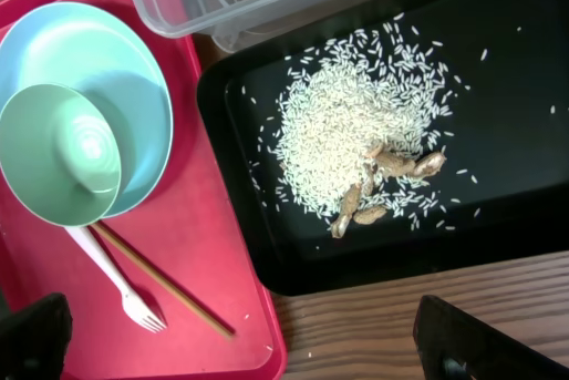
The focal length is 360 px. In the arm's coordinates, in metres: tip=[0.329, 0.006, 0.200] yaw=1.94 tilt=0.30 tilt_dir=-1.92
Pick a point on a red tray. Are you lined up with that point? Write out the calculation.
Red tray: pixel (180, 228)
Where the gripper would land: (300, 165)
Offset right in the image ≈ -0.108 m
Offset up in the image ≈ -0.068 m
Image right, in the arm's axes = (cos(yaw), sin(yaw)) = (cos(1.94), sin(1.94)) = (-0.361, 0.933)
Image up, in the arm's axes = (-sin(yaw), cos(yaw)) = (-0.933, -0.361)
Move = offset right * image right + offset up * image up = -0.108 * (-0.361, 0.933) + (-0.068) * (-0.933, -0.361) = (0.102, -0.076) m
Target = tip + move = (0.329, 0.006) + (0.102, -0.076) = (0.431, -0.070) m
Distance to move = sqrt(0.102^2 + (-0.076)^2) = 0.127 m
Lined up (within 0.02 m)? 0.127 >= 0.02, so no
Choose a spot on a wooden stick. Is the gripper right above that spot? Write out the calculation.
Wooden stick: pixel (106, 234)
Where the gripper would land: (300, 165)
Offset right in the image ≈ -0.186 m
Offset up in the image ≈ -0.080 m
Image right, in the arm's axes = (cos(yaw), sin(yaw)) = (cos(1.94), sin(1.94)) = (-0.361, 0.933)
Image up, in the arm's axes = (-sin(yaw), cos(yaw)) = (-0.933, -0.361)
Move = offset right * image right + offset up * image up = -0.186 * (-0.361, 0.933) + (-0.080) * (-0.933, -0.361) = (0.142, -0.145) m
Target = tip + move = (0.329, 0.006) + (0.142, -0.145) = (0.471, -0.139) m
Distance to move = sqrt(0.142^2 + (-0.145)^2) = 0.203 m
Lined up (within 0.02 m)? 0.203 >= 0.02, so no
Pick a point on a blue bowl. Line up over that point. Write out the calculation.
Blue bowl: pixel (70, 47)
Where the gripper would land: (300, 165)
Offset right in the image ≈ -0.203 m
Offset up in the image ≈ 0.094 m
Image right, in the arm's axes = (cos(yaw), sin(yaw)) = (cos(1.94), sin(1.94)) = (-0.361, 0.933)
Image up, in the arm's axes = (-sin(yaw), cos(yaw)) = (-0.933, -0.361)
Move = offset right * image right + offset up * image up = -0.203 * (-0.361, 0.933) + 0.094 * (-0.933, -0.361) = (-0.014, -0.223) m
Target = tip + move = (0.329, 0.006) + (-0.014, -0.223) = (0.315, -0.217) m
Distance to move = sqrt((-0.014)^2 + (-0.223)^2) = 0.223 m
Lined up to begin with (within 0.02 m)? 0.223 >= 0.02, so no
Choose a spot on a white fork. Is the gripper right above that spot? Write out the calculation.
White fork: pixel (143, 317)
Where the gripper would land: (300, 165)
Offset right in the image ≈ -0.154 m
Offset up in the image ≈ -0.170 m
Image right, in the arm's axes = (cos(yaw), sin(yaw)) = (cos(1.94), sin(1.94)) = (-0.361, 0.933)
Image up, in the arm's axes = (-sin(yaw), cos(yaw)) = (-0.933, -0.361)
Move = offset right * image right + offset up * image up = -0.154 * (-0.361, 0.933) + (-0.170) * (-0.933, -0.361) = (0.214, -0.082) m
Target = tip + move = (0.329, 0.006) + (0.214, -0.082) = (0.543, -0.076) m
Distance to move = sqrt(0.214^2 + (-0.082)^2) = 0.229 m
Lined up (within 0.02 m)? 0.229 >= 0.02, so no
